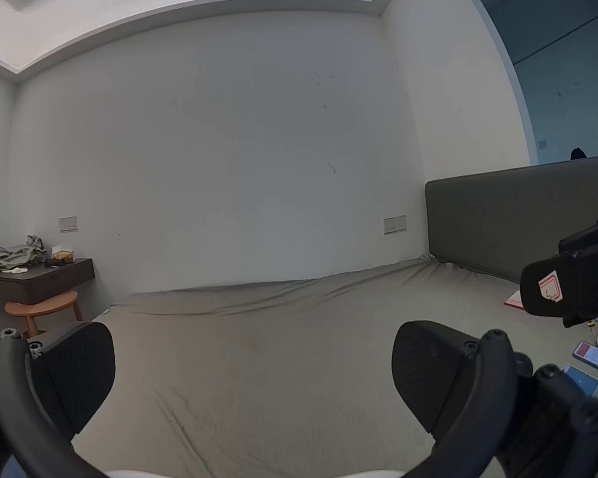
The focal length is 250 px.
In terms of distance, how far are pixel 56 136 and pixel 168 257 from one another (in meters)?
1.27

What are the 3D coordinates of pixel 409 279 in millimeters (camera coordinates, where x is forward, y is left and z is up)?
(1275, -606, -229)

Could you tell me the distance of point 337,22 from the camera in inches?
51.96

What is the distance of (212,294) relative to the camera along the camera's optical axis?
1.30 m

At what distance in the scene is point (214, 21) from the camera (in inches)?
45.90

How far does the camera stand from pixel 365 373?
627 mm

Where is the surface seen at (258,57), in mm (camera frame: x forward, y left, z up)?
(1266, 217, 1149)

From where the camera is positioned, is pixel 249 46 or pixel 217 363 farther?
pixel 249 46

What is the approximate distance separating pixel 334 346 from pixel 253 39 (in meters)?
1.76

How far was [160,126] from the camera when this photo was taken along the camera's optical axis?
1.22m

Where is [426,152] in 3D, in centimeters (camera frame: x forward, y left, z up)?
(148.5, -88.9, 54.4)

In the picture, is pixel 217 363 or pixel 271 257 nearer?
pixel 217 363

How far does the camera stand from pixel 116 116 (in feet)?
3.75

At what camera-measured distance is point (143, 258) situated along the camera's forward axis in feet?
4.30

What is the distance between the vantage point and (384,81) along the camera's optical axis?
1436mm

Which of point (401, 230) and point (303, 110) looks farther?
point (401, 230)

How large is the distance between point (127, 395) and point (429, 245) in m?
1.76

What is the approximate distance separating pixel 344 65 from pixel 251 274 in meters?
1.49

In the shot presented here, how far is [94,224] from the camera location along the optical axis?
3.985 feet

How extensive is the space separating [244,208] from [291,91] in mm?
784

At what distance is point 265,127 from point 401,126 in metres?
0.93
